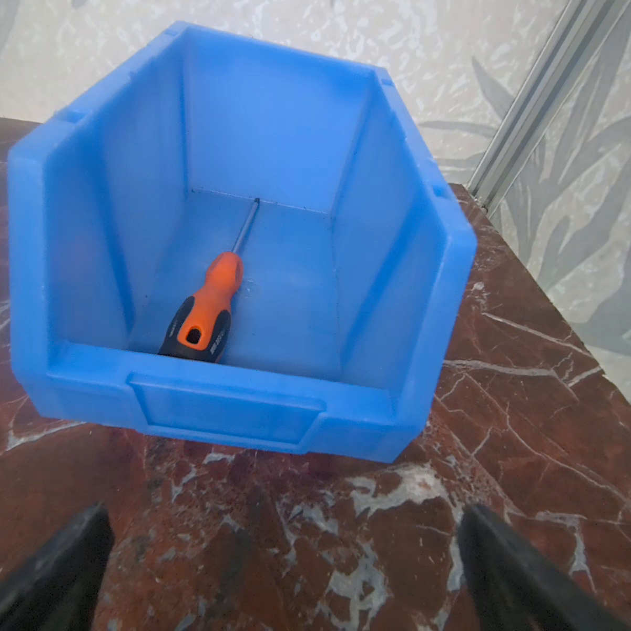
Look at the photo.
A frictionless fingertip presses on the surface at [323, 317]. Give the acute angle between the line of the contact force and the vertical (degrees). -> 0
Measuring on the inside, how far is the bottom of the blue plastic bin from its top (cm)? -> 11.0
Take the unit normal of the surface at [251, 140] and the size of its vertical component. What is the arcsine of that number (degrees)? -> 1
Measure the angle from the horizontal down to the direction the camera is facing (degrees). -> 44
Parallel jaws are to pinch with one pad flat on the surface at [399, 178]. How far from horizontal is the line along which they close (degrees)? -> 1
